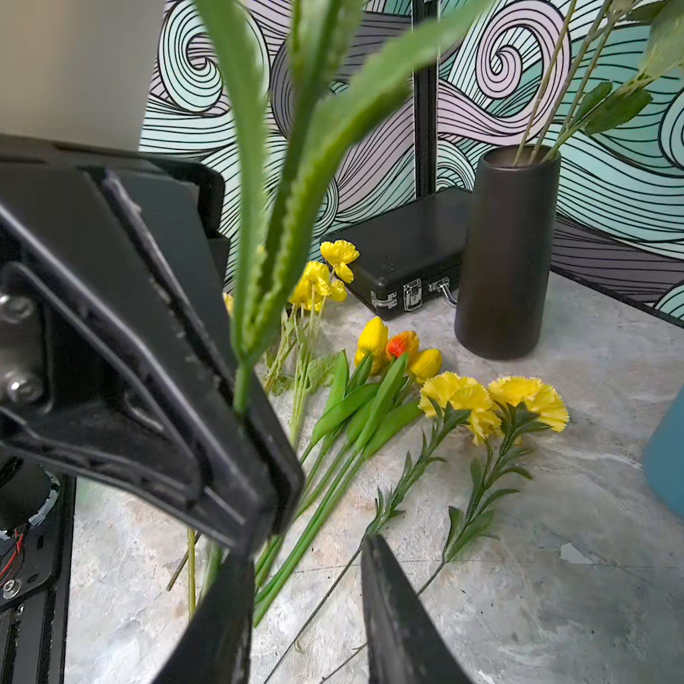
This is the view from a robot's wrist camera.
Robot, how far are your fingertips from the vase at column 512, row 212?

I estimate 38.5 cm.

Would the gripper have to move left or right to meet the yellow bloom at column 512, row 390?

Right.

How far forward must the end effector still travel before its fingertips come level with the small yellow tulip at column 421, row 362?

33.6 cm forward.

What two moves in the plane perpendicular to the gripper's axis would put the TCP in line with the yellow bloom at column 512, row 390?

You'd move 20.6 cm right and 12.4 cm down.

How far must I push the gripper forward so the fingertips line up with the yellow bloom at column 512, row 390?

25.7 cm forward.

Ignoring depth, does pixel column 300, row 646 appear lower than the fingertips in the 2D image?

Yes.

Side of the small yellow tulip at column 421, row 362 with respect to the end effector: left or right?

Right, as far as I can tell.

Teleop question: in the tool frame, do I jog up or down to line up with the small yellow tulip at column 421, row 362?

You'd move down.

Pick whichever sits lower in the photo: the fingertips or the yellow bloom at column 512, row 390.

The fingertips are lower in the photo.

